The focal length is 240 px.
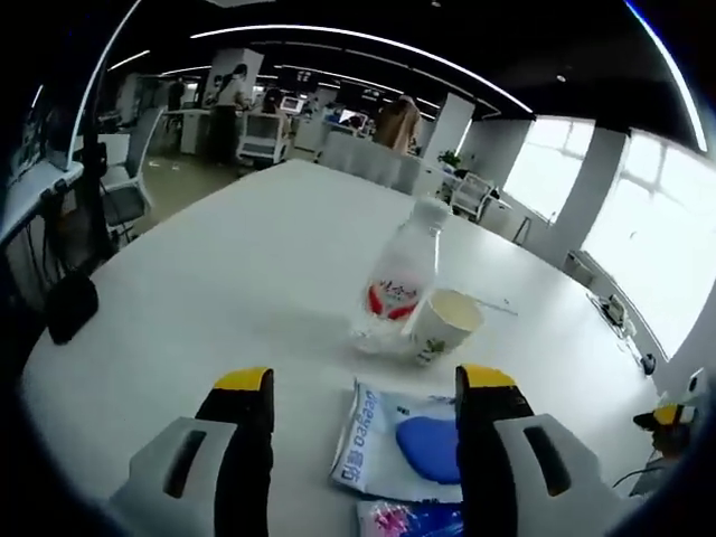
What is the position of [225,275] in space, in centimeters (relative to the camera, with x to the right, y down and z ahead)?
(-18.3, 1.3, 27.2)

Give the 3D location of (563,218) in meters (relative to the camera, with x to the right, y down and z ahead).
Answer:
(2.560, -0.609, 2.217)

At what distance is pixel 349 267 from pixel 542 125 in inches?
186.03

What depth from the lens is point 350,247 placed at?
431mm

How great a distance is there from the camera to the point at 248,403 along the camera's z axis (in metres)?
0.072

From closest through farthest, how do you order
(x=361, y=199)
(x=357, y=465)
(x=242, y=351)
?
1. (x=357, y=465)
2. (x=242, y=351)
3. (x=361, y=199)

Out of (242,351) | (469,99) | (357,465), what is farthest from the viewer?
(469,99)

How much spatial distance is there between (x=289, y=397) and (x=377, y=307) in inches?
4.65

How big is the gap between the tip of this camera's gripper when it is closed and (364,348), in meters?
0.137

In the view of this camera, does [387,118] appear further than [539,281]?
Yes

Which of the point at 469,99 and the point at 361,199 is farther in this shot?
the point at 469,99

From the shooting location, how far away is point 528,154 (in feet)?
10.356

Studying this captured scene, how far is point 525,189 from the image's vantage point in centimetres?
317.6

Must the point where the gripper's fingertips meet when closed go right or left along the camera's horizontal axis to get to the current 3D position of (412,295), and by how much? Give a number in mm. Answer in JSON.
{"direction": "right", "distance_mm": 44}

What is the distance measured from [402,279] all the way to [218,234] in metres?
0.312

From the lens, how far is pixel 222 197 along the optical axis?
0.435 m

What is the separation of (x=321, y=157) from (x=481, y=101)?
17.750ft

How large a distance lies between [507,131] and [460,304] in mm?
5610

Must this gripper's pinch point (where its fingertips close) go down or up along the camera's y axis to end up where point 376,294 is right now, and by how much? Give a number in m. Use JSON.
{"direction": "up", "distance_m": 0.025}

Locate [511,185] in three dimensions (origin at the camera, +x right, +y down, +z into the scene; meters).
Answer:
(2.695, -1.484, 3.569)

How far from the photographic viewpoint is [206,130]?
251.1cm

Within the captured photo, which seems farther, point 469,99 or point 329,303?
point 469,99

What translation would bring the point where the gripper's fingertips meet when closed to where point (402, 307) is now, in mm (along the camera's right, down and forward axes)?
(36, -14, 85)

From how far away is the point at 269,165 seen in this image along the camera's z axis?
7.799 feet

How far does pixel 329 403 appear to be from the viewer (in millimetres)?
191

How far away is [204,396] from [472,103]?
649.5cm

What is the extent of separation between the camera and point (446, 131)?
4800 mm
